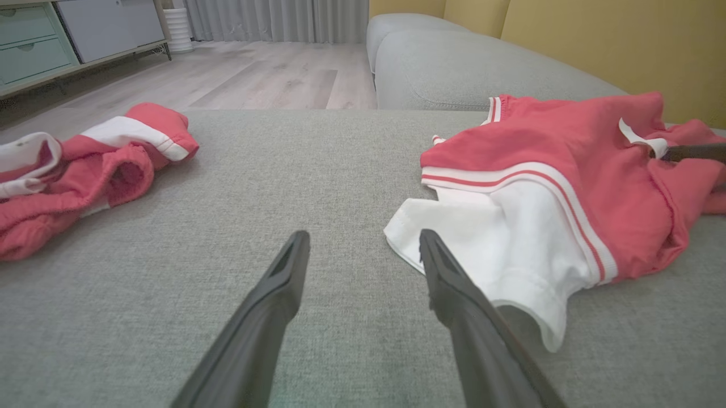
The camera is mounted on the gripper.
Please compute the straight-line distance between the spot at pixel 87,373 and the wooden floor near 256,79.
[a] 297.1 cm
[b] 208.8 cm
[b] 208.8 cm
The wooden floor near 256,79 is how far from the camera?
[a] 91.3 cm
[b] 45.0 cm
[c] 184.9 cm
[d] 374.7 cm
[c] 184.9 cm
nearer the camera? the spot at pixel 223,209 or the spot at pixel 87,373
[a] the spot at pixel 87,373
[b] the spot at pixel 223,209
[a] the spot at pixel 87,373
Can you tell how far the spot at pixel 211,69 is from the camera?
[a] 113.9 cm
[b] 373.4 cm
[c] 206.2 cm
[c] 206.2 cm
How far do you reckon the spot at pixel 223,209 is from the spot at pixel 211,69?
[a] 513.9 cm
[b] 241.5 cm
[b] 241.5 cm
